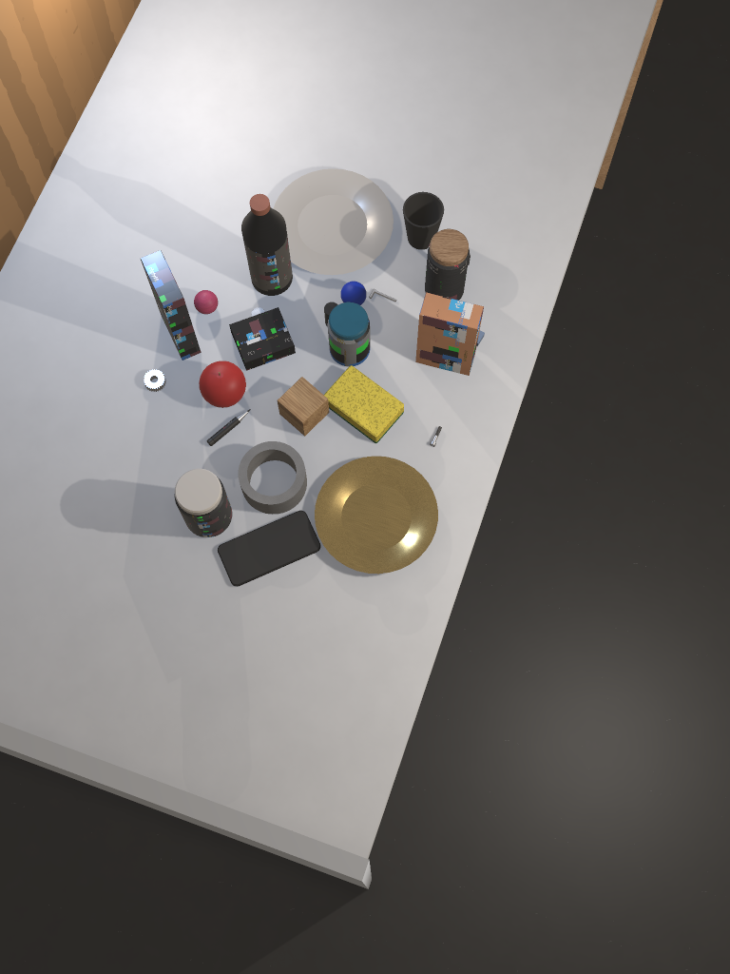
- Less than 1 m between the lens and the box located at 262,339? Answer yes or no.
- no
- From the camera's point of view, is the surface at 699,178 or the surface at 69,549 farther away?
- In terms of distance to the camera, between the surface at 69,549 and the surface at 699,178 the larger belongs to the surface at 699,178.
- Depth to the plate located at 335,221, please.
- The depth of the plate located at 335,221 is 1.98 m.
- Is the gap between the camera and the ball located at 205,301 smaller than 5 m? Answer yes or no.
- yes
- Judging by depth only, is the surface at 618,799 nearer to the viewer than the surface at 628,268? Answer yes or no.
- yes
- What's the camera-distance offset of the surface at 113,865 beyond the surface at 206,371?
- Subtracting the depth of the surface at 206,371 from that of the surface at 113,865 gives 0.49 m.
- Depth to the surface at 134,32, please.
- The depth of the surface at 134,32 is 2.12 m.
